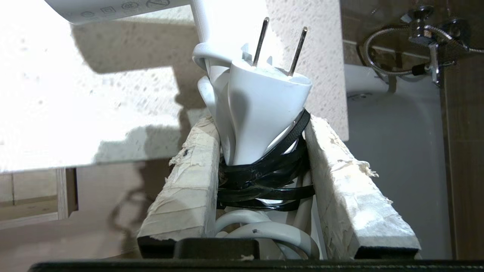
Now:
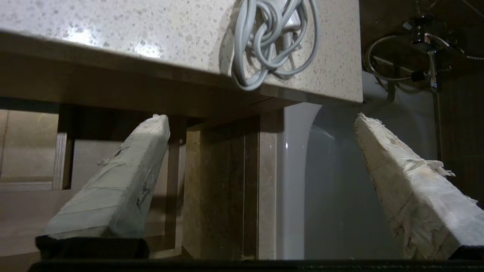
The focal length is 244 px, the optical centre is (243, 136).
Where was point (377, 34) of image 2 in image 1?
[374, 26]
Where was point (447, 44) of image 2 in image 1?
[449, 37]
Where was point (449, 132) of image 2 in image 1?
[456, 115]
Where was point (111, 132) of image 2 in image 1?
hidden
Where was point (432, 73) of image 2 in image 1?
[434, 66]
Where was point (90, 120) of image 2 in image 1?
hidden
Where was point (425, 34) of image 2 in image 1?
[426, 27]
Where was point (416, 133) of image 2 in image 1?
[421, 121]
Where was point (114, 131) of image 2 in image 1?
hidden
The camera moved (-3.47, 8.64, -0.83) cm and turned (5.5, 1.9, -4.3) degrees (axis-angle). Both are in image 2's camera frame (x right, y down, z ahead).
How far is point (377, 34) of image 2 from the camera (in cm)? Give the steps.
Same point in image 1: (374, 26)
Lens distortion: small
Without the rotation = (374, 26) rotated by (-5.5, -1.9, 4.3) degrees = (366, 64)
Parallax in y = 64 - 34 = 30 px
Pixels from centre = 64 - 136 = -72 px
Depth = (focal length * move down - pixels from centre * move ahead) / parallax = (244 * 8.64 - (-72) * (-0.83)) / 30 = (2108.16 - 59.76) / 30 = 2048.4 / 30 = 68.3 cm
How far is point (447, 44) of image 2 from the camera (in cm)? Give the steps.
Same point in image 1: (449, 37)
Lens distortion: small
Without the rotation = (449, 37) rotated by (-5.5, -1.9, 4.3) degrees = (435, 80)
Parallax in y = 80 - 44 = 36 px
Pixels from centre = 80 - 136 = -56 px
Depth = (focal length * move down - pixels from centre * move ahead) / parallax = (244 * 8.64 - (-56) * (-0.83)) / 36 = (2108.16 - 46.48) / 36 = 2061.68 / 36 = 57.3 cm
